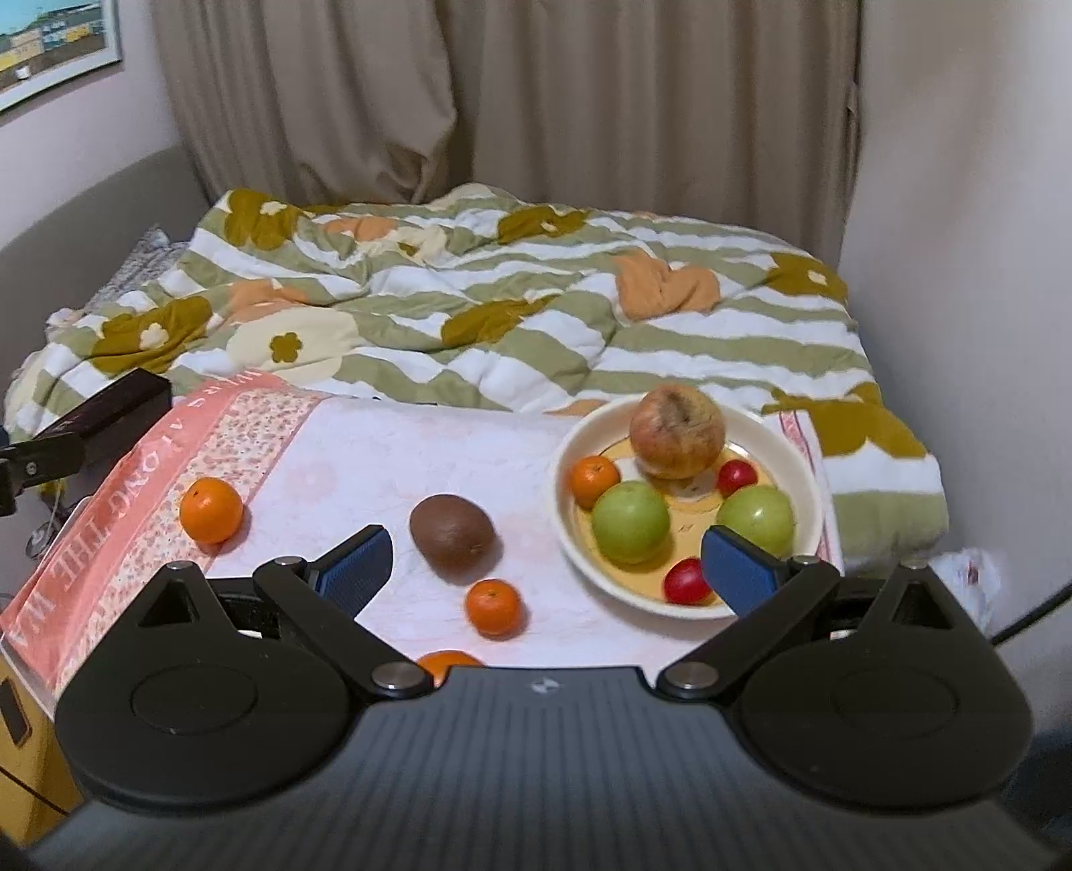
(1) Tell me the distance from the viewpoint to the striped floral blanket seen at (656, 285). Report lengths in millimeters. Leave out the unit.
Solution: 913
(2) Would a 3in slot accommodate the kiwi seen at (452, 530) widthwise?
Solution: yep
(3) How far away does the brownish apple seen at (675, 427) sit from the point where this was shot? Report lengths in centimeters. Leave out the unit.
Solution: 34.0
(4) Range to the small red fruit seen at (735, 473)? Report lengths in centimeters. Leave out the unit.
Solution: 35.0
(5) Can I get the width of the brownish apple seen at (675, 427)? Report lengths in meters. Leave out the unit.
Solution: 0.071
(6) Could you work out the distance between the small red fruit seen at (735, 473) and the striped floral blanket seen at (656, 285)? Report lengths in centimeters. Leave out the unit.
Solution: 63.7
